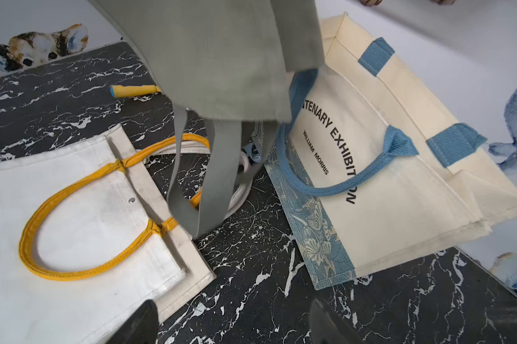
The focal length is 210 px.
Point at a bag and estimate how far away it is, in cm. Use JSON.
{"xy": [390, 187], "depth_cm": 22.5}
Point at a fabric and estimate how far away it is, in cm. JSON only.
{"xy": [458, 141], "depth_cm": 23.4}
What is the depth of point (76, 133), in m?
0.451
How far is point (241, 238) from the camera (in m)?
0.385
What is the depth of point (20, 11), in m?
0.515
